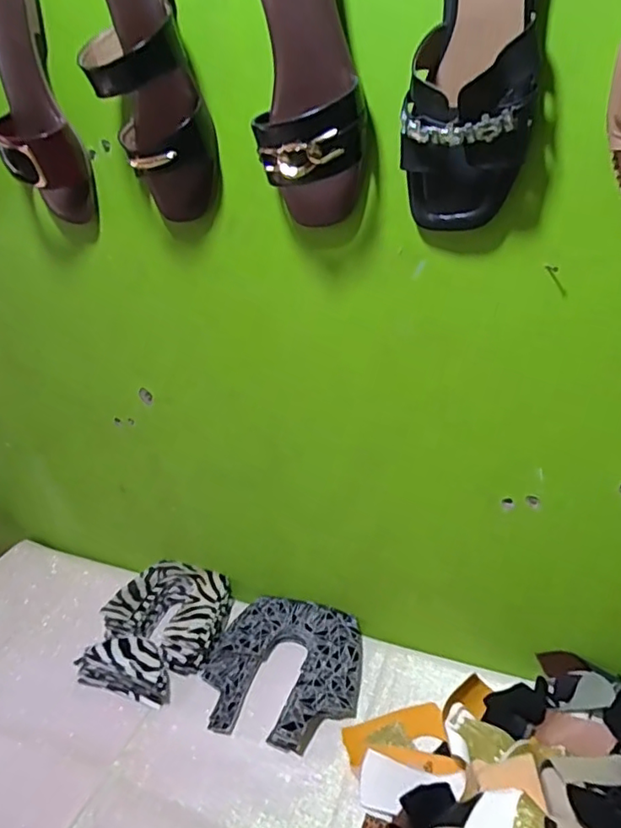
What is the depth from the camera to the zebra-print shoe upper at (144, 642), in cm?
80.9
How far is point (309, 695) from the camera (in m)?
0.72
